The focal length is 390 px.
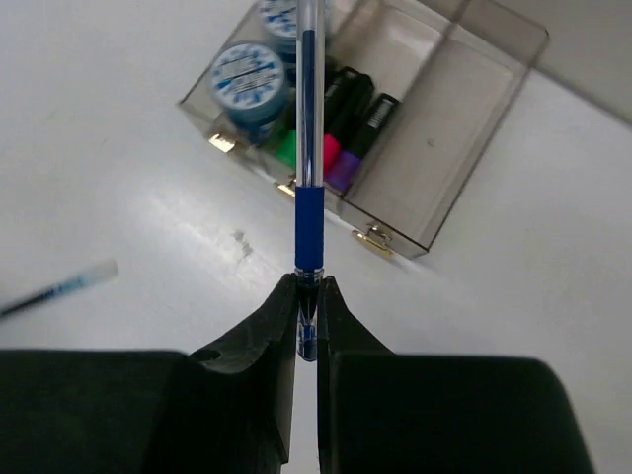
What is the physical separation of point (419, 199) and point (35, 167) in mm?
379

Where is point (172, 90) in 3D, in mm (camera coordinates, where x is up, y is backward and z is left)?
(146, -392, 155)

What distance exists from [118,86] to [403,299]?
1.168 ft

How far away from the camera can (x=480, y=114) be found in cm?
38.3

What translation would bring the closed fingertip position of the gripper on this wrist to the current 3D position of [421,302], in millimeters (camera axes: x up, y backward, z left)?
(-43, -202, -93)

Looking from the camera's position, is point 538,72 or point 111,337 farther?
point 538,72

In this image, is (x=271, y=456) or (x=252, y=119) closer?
(x=271, y=456)

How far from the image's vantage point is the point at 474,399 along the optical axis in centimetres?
3.1

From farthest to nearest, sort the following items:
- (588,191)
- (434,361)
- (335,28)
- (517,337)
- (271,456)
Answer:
(335,28) → (588,191) → (517,337) → (271,456) → (434,361)

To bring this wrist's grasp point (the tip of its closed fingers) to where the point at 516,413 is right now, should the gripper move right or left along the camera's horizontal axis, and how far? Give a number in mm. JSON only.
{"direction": "right", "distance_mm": 21}

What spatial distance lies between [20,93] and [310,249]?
43.0 centimetres

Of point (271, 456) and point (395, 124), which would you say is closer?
point (271, 456)

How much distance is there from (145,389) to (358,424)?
1.8cm

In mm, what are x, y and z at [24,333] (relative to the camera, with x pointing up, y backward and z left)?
(-91, -352, 276)

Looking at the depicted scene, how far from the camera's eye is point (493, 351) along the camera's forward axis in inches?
13.51

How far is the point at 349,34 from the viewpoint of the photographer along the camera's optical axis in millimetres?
389

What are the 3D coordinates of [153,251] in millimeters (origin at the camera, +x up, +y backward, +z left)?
(-16, -363, 161)

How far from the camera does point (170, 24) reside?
1.330 feet

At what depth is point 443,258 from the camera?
0.36m

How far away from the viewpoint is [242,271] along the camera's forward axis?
0.36 metres

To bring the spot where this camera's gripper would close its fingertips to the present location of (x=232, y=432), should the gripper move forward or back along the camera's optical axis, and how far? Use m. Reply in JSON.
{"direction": "back", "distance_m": 0.101}

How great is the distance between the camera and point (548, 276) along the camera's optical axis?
35.4 cm

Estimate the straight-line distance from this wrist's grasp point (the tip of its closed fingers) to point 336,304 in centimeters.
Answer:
3.9

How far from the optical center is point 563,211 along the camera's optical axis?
1.196ft

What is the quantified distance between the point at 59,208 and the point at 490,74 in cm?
44.7

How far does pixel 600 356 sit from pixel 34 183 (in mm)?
556

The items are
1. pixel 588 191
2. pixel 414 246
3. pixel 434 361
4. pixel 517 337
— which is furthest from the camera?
pixel 588 191
